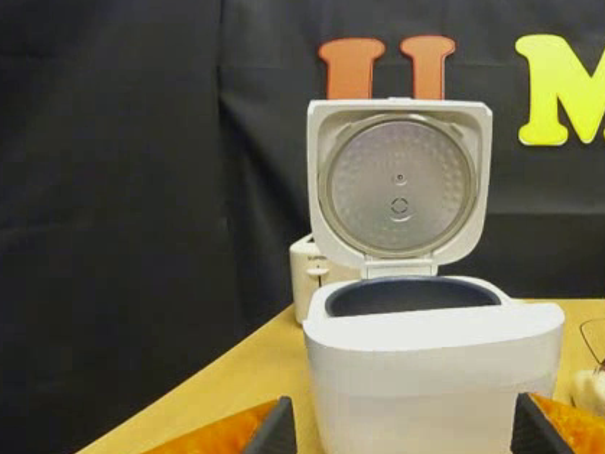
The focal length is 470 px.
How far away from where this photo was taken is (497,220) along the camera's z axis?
0.936 m

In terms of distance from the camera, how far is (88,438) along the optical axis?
2.721 ft

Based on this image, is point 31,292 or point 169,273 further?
point 169,273

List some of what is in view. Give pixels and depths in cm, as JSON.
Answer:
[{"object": "white rice cooker", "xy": [431, 373], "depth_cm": 31.2}]

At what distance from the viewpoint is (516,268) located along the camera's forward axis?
0.931 meters

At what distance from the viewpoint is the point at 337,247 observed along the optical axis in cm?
56.6

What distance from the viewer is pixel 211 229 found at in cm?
108.8

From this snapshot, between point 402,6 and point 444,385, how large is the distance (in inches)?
38.20

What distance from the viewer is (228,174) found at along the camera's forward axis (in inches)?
43.23

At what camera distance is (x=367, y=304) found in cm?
53.4

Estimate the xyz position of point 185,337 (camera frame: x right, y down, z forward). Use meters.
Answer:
(-0.286, 0.291, 1.037)

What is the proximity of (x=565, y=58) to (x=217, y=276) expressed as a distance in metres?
1.007

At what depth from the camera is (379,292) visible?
0.545 m

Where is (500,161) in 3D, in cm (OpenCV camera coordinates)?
(42.7, -16.3, 92.3)

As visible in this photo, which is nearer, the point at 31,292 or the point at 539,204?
the point at 31,292

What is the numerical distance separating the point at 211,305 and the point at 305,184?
401mm

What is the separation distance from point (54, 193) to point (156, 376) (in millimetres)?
500
